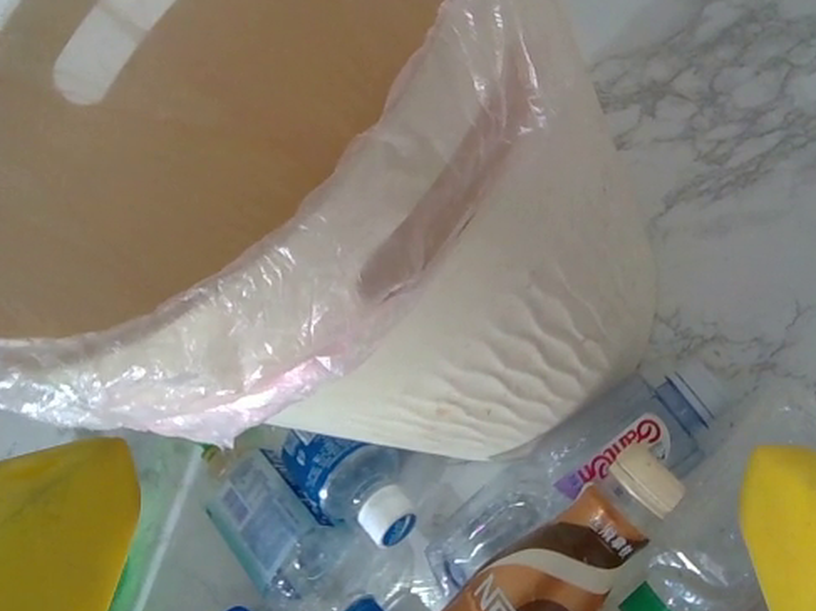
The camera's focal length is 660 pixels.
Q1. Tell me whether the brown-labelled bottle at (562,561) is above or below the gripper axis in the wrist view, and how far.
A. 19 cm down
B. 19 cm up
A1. A

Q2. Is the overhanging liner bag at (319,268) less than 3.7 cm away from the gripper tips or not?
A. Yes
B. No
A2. B

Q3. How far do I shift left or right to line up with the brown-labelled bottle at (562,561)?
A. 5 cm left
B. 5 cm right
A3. B

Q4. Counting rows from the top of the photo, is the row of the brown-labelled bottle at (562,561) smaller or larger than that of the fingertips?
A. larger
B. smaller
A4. A

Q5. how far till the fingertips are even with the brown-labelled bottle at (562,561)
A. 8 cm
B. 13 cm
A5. B

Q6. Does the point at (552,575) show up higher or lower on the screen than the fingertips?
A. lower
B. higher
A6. A

